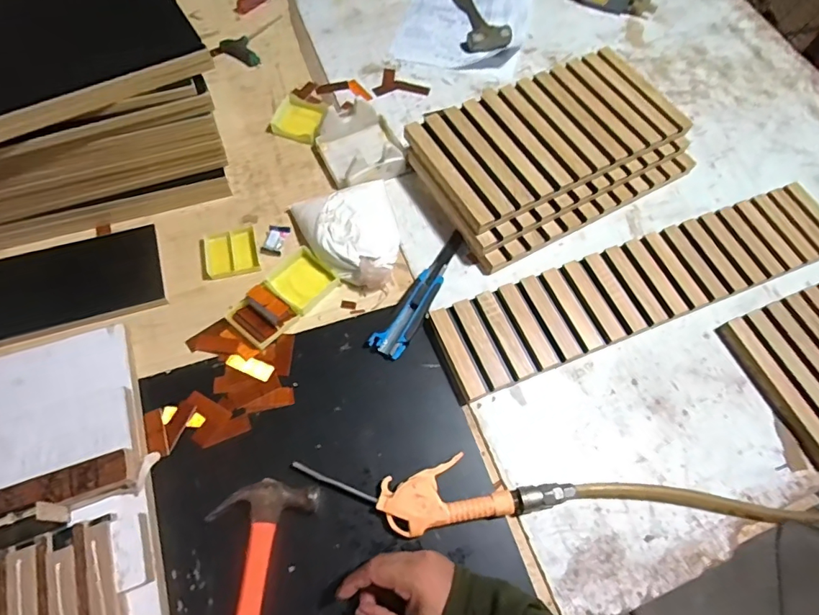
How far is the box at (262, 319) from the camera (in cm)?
57.0
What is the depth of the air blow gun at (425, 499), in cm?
49.2
